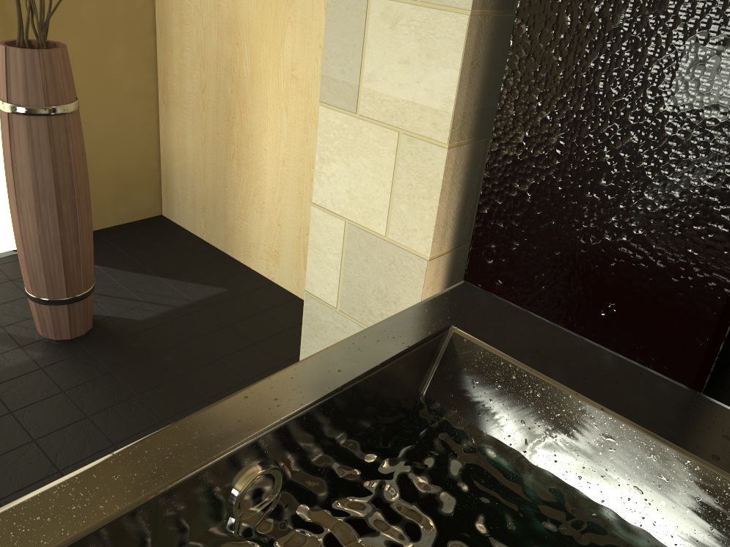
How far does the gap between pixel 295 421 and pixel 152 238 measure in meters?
2.33

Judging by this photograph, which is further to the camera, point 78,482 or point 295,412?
point 295,412

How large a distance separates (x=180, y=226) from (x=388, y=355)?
2.35 meters

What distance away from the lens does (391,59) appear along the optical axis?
163 centimetres

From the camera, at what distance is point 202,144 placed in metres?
2.87

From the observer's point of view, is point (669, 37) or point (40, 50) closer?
point (669, 37)

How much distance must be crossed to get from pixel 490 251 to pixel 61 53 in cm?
136

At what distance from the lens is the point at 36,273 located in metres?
2.12

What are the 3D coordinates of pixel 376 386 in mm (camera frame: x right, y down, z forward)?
(19, 183, 1051)

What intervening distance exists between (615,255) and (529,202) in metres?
0.23

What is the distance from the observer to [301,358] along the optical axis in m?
2.25

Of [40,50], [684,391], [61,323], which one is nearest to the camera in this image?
[684,391]

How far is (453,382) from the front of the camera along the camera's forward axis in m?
1.15

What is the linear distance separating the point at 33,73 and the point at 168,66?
110 cm

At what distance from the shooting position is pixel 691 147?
1.23 metres

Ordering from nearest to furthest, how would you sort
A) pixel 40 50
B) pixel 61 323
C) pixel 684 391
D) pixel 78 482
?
pixel 78 482
pixel 684 391
pixel 40 50
pixel 61 323

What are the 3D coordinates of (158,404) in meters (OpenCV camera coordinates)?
(-0.64, 0.41, 2.03)

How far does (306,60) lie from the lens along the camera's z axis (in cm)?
230

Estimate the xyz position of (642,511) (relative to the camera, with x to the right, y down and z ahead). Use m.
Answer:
(0.40, 0.35, 0.95)

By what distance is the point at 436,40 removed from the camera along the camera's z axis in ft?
5.01

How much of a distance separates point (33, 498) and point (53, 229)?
149 centimetres

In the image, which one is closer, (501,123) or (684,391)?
(684,391)

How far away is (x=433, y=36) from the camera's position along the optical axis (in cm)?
153
